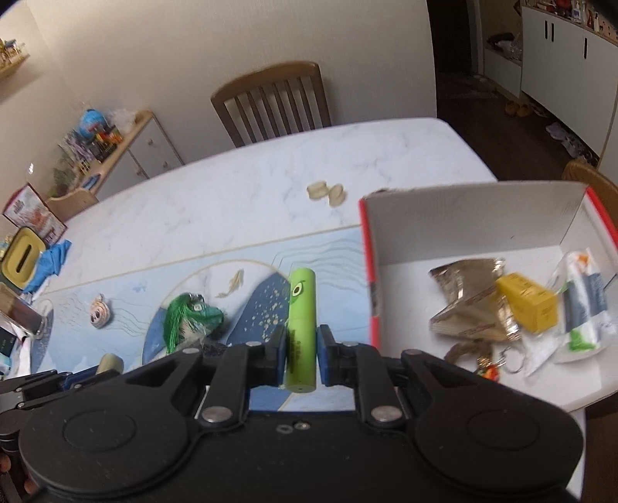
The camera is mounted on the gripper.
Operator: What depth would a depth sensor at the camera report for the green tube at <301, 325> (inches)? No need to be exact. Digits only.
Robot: 5
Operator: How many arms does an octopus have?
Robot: An octopus has eight arms.
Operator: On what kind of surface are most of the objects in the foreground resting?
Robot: A table with a white and blue patterned top.
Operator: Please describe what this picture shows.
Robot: The picture shows a black gripper around a green cylindrical object above a table in a room, with an open white box holding several items on the right.
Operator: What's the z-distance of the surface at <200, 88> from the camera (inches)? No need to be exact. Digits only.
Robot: 40
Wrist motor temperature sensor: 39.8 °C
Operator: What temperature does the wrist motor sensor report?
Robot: The wrist motor sensor reports a temperature of 39.8 °C.
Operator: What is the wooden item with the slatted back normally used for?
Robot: It is normally used for sitting.
